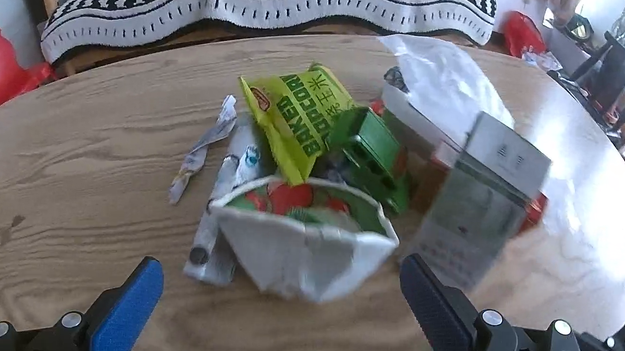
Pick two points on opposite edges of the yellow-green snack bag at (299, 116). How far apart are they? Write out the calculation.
Actual span ≈ 6.4 cm
Opposite edges: (263, 134), (348, 92)
Span in pixels = √((348 - 263)² + (134 - 92)²) = 95 px
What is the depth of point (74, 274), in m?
0.165
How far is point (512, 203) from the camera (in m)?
0.127
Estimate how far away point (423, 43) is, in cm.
15.3
